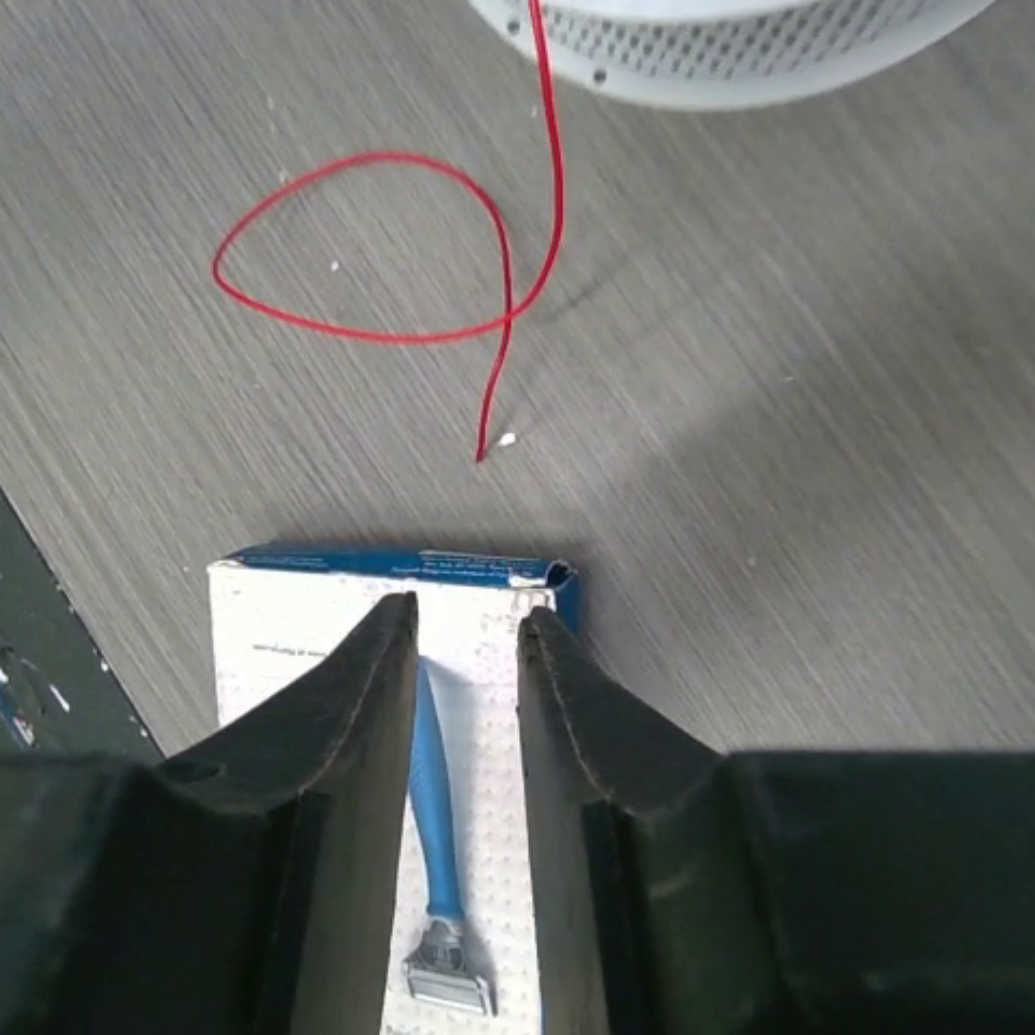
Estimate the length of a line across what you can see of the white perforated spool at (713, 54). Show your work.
True size: about 9.4 cm
Endpoints: (550, 54), (911, 54)
Size in pixels = 911 - 550 = 361 px
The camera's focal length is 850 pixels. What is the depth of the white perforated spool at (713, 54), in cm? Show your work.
Depth = focal length * true size / size in pixels = 850 * 9.4 / 361 = 22.1 cm
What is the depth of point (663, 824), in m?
0.044
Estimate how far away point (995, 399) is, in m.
0.219
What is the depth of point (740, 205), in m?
0.232
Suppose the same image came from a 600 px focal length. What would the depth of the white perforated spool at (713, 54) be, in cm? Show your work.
Depth = focal length * true size / size in pixels = 600 * 9.4 / 361 = 15.6 cm
